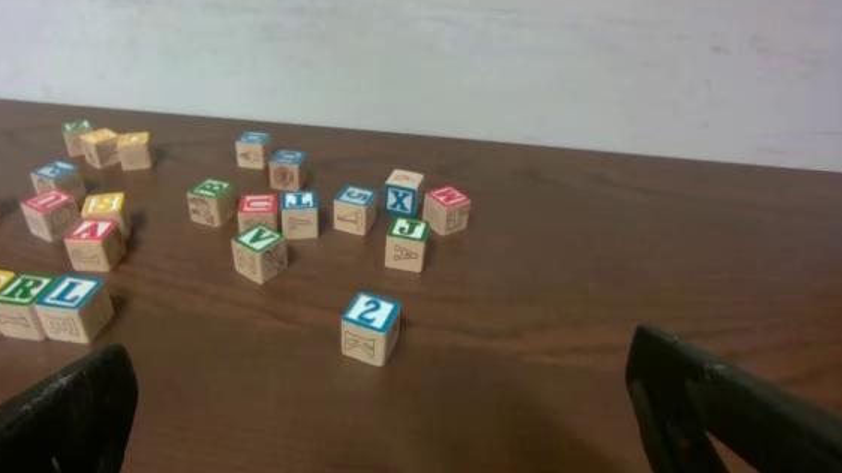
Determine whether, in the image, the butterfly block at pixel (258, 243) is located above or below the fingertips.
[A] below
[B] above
[B] above
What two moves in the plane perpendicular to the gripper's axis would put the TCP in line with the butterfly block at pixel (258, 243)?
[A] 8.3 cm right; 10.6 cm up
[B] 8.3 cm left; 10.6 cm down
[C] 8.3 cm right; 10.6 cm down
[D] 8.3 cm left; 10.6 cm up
[B] 8.3 cm left; 10.6 cm down
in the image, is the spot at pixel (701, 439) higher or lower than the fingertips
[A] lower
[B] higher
[A] lower
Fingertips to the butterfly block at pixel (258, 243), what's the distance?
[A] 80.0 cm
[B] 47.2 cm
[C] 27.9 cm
[C] 27.9 cm
